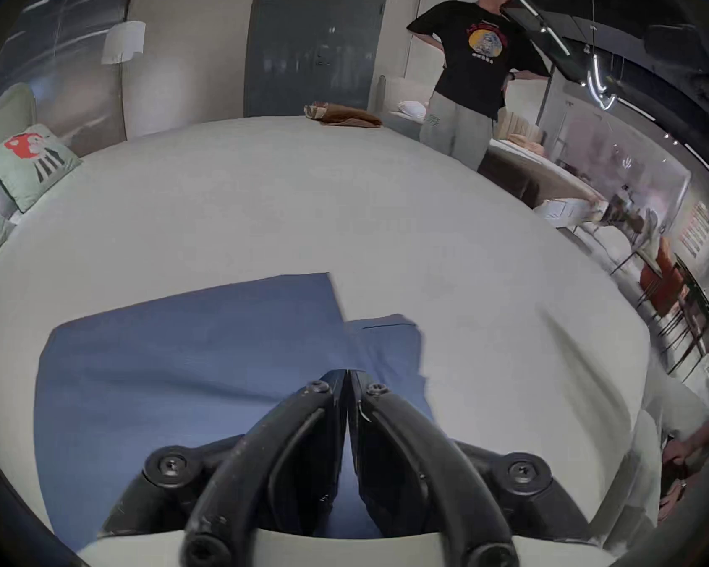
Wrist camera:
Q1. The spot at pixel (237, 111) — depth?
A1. Roughly 187.4 cm

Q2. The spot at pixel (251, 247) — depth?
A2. Roughly 21.7 cm

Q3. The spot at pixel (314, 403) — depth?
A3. Roughly 7.8 cm

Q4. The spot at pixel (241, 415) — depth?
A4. Roughly 12.0 cm

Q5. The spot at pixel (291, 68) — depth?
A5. Roughly 175.8 cm

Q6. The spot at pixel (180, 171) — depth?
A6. Roughly 34.2 cm

